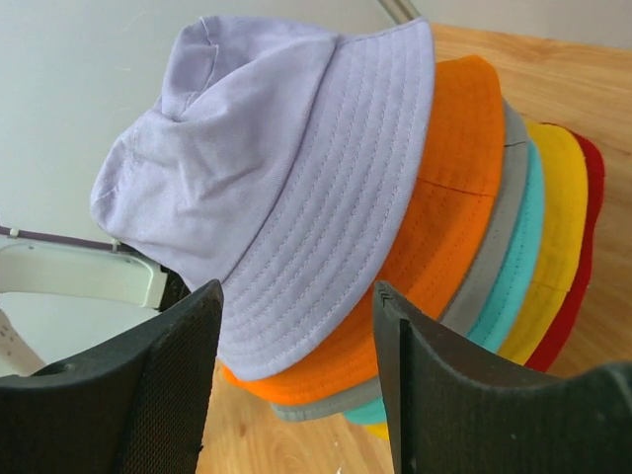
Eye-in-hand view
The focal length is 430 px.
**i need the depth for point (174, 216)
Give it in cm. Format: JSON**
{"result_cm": 20.3}

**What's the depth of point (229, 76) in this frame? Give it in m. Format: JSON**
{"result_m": 0.201}

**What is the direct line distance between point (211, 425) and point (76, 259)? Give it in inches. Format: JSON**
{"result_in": 11.6}

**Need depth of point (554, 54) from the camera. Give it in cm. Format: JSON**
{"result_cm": 46.3}

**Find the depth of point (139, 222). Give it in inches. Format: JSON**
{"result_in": 8.6}

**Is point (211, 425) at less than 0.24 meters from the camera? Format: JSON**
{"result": false}

